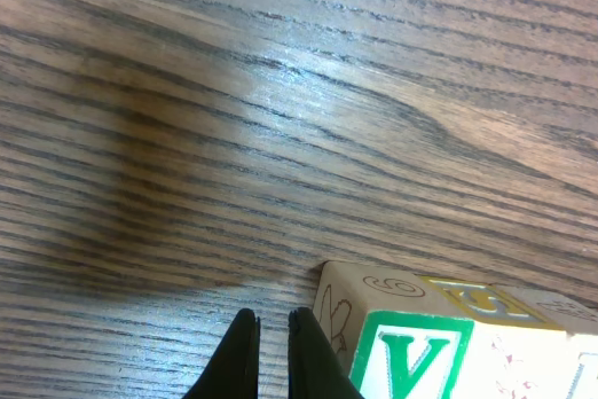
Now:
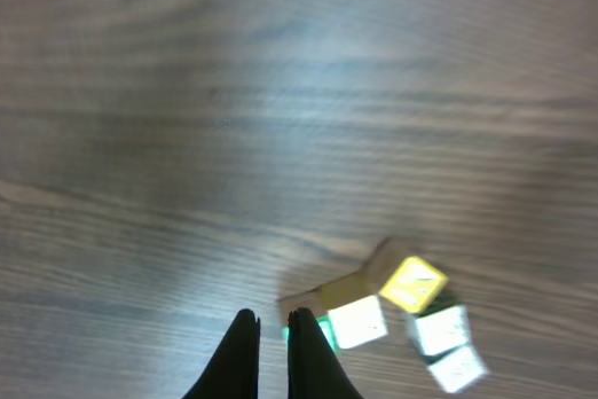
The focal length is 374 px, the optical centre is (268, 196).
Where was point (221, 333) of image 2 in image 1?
[206, 325]
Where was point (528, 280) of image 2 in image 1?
out of view
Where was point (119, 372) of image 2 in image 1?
out of view
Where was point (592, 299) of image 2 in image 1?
out of view
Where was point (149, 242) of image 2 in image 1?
[26, 80]
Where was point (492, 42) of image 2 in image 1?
out of view
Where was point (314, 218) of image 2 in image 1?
[423, 49]
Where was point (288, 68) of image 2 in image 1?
out of view
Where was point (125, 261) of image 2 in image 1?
out of view
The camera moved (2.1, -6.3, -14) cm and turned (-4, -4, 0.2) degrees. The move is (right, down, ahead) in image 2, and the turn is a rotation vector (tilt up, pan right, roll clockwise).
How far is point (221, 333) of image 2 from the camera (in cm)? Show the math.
In image 1: (206, 325)
Lens distortion: small
Corrected for the turn = (206, 325) rotated by (4, 4, -0.2) degrees = (234, 296)
Parallax in y = 296 - 333 = -37 px
Pixels from centre = 296 - 196 = 100 px
Depth = (focal length × move down - pixels from centre × move ahead) / parallax = (374 × (-6.3) - 100 × (-14)) / (-37) = (-2356.2 - (-1400)) / (-37) = -956.2 / (-37) = 25.8 cm
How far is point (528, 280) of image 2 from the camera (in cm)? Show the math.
In image 1: out of view, so can't triangulate
Depth ≈ 26.9 cm
